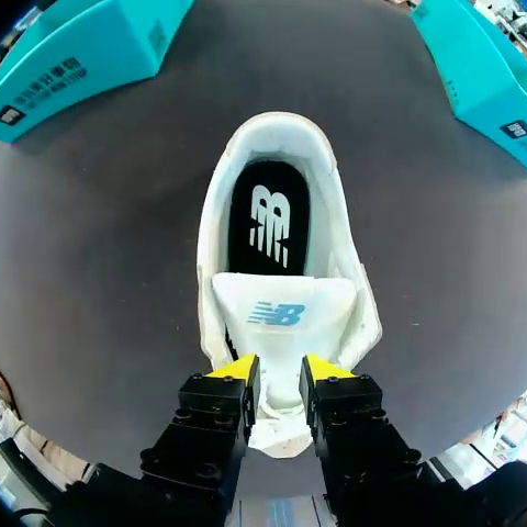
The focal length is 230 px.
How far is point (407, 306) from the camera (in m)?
0.234
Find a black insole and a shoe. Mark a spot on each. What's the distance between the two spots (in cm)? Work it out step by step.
Black insole: pixel (269, 214), depth ~ 16.3 cm
Shoe: pixel (283, 295), depth ~ 10.5 cm
Difference across the image ~ 5.3 cm
Depth difference = 16.3 - 10.5 = 5.8 cm
Total distance = sqrt(difference across the image**2 + depth difference**2) = sqrt(5.3**2 + 5.8**2) = 7.9 cm
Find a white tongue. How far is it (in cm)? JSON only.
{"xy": [281, 318], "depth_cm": 10.8}
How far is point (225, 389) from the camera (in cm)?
7.9
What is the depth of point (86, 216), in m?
0.183
